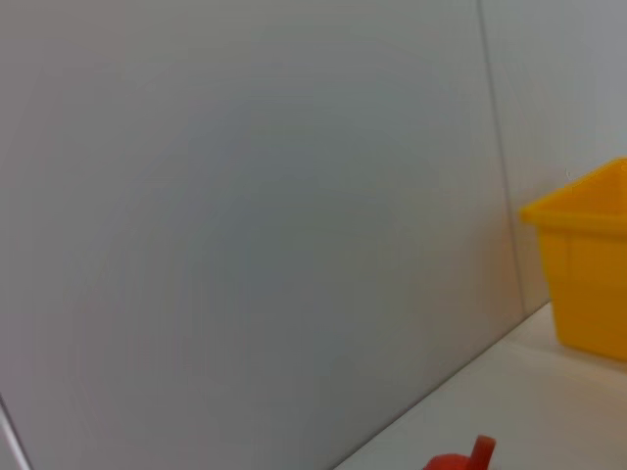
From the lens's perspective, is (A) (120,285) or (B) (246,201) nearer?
(A) (120,285)

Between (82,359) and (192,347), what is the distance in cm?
5.8

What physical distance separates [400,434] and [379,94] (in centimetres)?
23.5

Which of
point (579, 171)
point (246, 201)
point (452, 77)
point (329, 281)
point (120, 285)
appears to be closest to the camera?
point (120, 285)

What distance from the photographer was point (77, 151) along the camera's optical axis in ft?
0.940

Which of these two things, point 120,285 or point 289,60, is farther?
point 289,60

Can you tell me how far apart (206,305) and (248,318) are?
0.030 metres

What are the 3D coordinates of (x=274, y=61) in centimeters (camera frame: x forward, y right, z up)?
(34.6, -1.9, 10.2)

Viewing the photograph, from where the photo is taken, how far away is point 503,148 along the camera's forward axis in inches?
19.15

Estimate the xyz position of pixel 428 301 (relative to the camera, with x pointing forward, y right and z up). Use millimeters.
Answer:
(447, 91, -48)

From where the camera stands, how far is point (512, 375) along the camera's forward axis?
1.493 ft

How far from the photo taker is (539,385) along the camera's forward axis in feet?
1.429

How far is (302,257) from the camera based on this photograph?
14.53 inches

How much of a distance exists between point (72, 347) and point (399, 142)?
0.802ft

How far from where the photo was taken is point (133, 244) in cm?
30.6

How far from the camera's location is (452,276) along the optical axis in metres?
0.462

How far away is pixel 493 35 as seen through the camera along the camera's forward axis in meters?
0.466

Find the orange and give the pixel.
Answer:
[463, 458]
